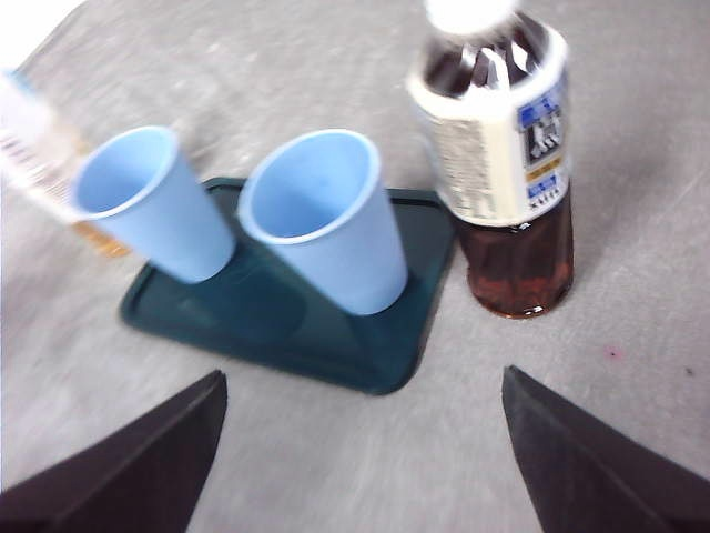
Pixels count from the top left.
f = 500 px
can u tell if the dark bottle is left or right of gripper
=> right
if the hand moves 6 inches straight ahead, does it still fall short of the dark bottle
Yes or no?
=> no
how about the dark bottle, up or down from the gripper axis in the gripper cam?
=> up
